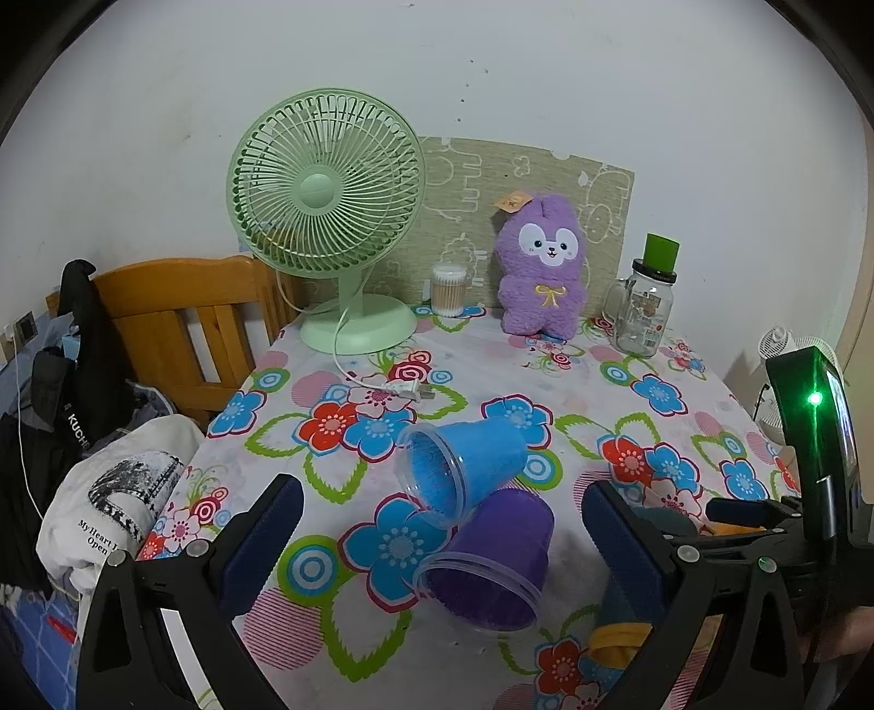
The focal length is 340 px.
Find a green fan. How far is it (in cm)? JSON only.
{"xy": [326, 178], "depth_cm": 26.7}
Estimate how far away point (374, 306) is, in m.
0.505
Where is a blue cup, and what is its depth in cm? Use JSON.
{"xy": [462, 477], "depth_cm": 20.5}
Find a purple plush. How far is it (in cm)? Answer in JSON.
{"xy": [541, 242], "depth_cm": 43.8}
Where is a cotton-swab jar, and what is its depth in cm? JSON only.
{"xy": [447, 277], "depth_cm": 50.0}
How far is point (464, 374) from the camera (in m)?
0.401
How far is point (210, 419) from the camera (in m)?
0.690
